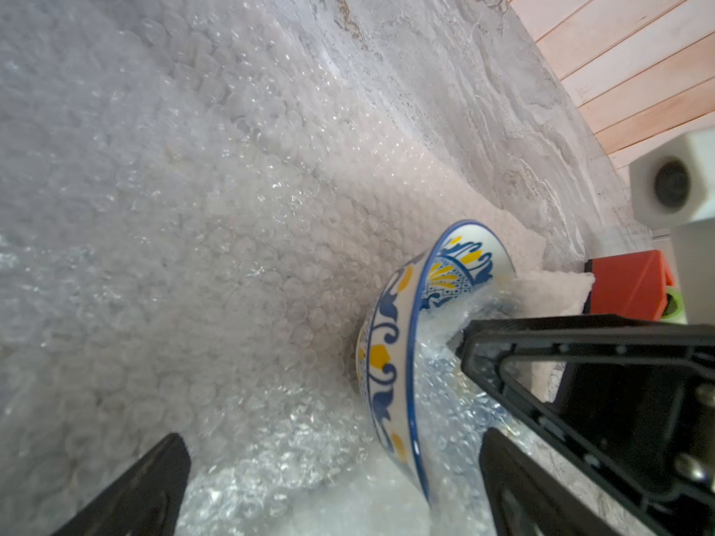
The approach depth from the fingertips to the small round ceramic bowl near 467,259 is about 3 in.
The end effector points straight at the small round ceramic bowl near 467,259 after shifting 3 in to the right and 1 in up.
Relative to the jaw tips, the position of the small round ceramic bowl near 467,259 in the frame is higher.
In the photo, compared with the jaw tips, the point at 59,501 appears lower.
